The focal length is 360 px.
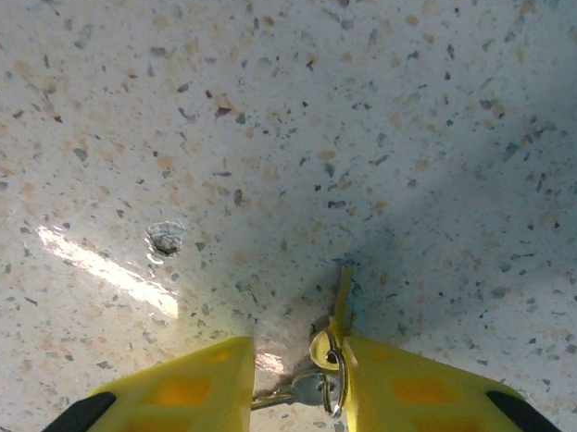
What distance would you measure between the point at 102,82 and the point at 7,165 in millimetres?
29

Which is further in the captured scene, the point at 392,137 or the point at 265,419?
the point at 265,419

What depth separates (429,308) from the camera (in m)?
0.091

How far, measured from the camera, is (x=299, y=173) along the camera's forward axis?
0.081 m

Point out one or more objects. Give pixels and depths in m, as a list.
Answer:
- key (309, 390): 0.098 m

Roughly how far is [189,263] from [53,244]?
0.105ft

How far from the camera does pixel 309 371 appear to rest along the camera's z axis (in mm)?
96

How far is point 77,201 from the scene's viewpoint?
0.268ft

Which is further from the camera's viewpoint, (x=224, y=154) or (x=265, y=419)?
(x=265, y=419)

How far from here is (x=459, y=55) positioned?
0.074m

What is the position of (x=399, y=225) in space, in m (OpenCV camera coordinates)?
(0.026, 0.002, 0.084)

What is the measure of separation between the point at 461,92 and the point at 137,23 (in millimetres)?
67

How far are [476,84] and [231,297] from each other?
0.073 m

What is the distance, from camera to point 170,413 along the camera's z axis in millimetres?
58

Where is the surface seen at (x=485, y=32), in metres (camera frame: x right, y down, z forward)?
(0.040, -0.037, 0.072)

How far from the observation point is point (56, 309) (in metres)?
0.090

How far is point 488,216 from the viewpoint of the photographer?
0.276ft
